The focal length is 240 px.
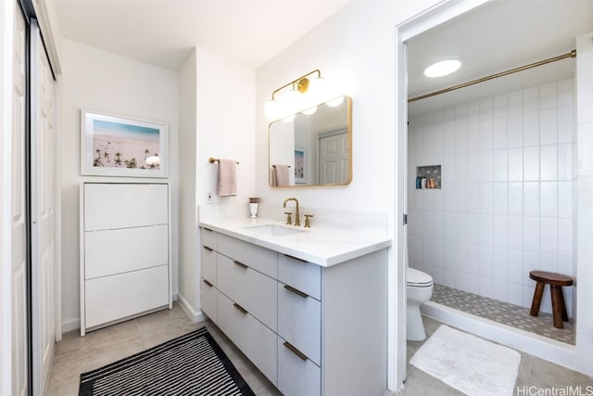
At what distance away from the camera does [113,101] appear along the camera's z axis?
225 cm

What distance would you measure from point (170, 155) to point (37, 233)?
4.76 ft

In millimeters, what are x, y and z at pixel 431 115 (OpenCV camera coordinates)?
(1734, -1061, 3137)

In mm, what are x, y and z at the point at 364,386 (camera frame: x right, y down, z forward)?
(347, 957, 1241)

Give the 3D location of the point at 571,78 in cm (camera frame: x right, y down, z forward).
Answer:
(245, -107, 217)

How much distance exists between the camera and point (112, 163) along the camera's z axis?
222 cm

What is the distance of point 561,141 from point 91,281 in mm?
4293

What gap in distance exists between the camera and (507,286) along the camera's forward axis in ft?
8.36

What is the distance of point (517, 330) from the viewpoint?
6.05 feet

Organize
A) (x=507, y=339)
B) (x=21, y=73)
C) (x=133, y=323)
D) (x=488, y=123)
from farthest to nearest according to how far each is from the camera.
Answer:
(x=488, y=123) → (x=133, y=323) → (x=507, y=339) → (x=21, y=73)

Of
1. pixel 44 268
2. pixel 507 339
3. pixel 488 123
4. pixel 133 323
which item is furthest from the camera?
pixel 488 123

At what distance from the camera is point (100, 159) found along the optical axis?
2.17 m

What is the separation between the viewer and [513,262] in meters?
2.52

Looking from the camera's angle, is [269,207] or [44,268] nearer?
[44,268]

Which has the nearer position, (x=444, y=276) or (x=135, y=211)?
(x=135, y=211)

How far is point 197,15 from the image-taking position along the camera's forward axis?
177 centimetres

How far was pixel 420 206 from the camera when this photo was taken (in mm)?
3264

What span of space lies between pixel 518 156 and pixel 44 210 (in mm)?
3898

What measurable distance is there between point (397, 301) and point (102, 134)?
2693 mm

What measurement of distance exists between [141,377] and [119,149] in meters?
1.85

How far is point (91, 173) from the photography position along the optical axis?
6.96ft

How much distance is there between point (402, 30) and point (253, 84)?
1570mm
